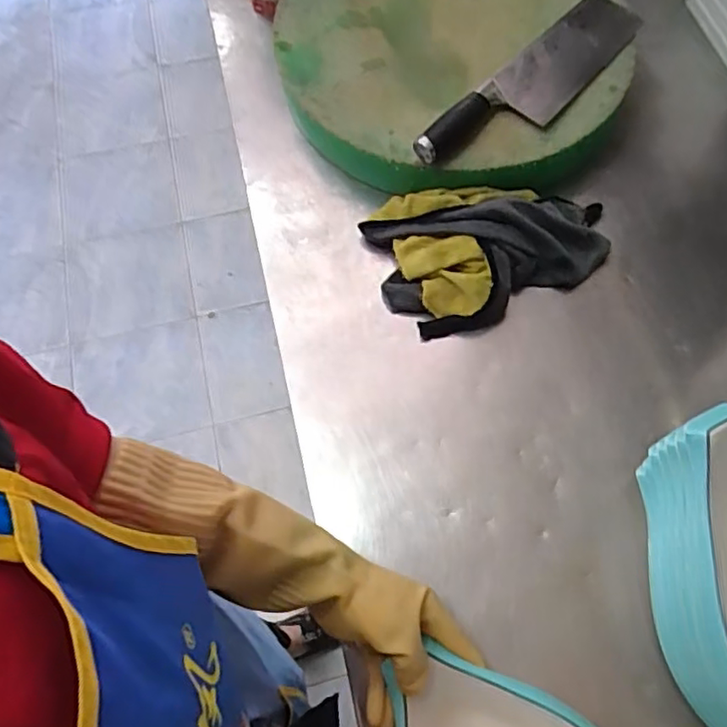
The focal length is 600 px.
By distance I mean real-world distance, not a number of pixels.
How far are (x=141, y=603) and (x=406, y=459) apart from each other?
0.337 meters

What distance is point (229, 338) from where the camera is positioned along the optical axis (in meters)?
1.519

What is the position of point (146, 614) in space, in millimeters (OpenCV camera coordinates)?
(-85, 101, 251)

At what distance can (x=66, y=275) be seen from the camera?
1.655 meters

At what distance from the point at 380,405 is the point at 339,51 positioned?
0.418 m

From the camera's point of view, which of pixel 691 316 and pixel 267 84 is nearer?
pixel 691 316

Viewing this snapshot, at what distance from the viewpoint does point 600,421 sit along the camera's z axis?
565 millimetres

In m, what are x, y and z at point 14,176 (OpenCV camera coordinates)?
(-0.904, -0.487, 1.788)

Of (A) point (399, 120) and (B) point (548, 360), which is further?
(A) point (399, 120)

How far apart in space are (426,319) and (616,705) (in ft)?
1.275

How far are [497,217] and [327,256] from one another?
7.25 inches

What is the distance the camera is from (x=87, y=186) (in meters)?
1.722

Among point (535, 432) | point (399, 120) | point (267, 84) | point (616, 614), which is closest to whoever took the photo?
point (616, 614)

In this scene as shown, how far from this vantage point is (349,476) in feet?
1.848

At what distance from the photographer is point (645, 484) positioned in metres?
0.493

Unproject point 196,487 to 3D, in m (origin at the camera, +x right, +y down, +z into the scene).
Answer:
(-0.107, 0.082, 0.414)

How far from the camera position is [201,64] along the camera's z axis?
70.78 inches

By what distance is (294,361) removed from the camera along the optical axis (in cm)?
61.2

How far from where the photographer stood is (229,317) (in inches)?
60.54

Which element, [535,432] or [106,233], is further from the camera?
[106,233]

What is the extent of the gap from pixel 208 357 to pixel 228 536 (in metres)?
1.131

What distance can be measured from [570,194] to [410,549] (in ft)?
1.367

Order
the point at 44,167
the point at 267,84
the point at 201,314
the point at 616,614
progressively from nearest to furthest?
1. the point at 616,614
2. the point at 267,84
3. the point at 201,314
4. the point at 44,167
